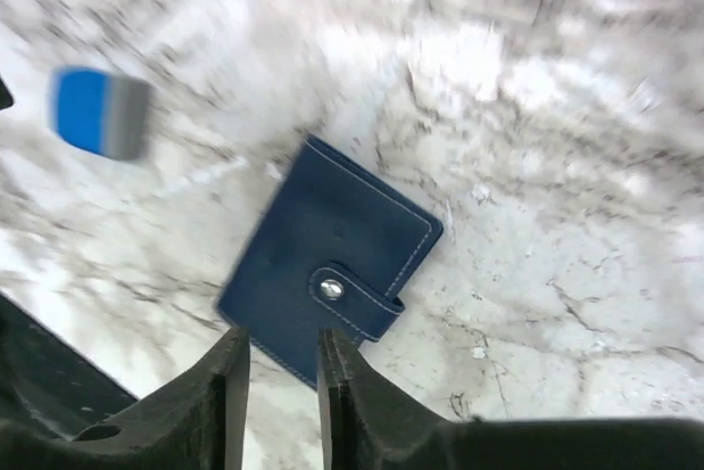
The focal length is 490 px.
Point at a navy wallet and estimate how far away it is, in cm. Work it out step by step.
Position in the image: (345, 238)
Endpoints: (268, 355), (383, 182)
Size in the image = √((383 − 268)² + (355 − 182)²) = 208 px
Physical size ≈ 10.3 cm
Distance = focal length × physical size / size in the image = 490 × 10.3 / 208 = 24.3 cm
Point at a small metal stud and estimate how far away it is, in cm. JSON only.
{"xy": [332, 289], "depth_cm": 22.5}
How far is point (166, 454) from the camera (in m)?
0.062
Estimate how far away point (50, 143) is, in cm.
30.0
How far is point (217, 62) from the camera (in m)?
0.247
